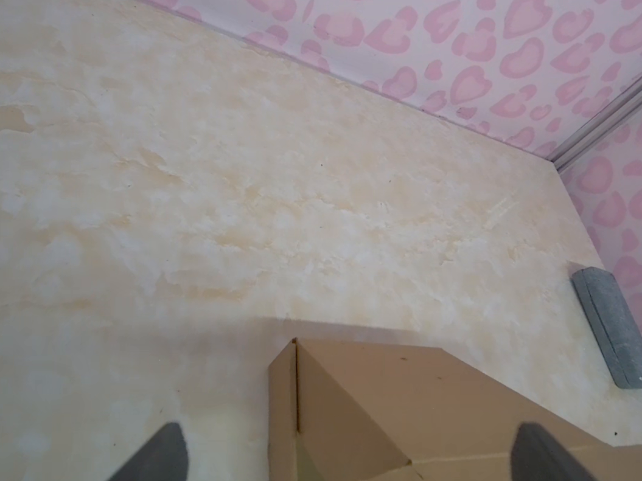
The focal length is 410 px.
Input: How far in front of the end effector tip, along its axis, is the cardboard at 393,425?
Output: Looks like 0.078 metres.
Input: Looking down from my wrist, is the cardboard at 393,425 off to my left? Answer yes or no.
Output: no
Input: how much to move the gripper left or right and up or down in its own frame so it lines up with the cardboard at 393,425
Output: The gripper should go 0.024 metres to the right and 0.094 metres down.
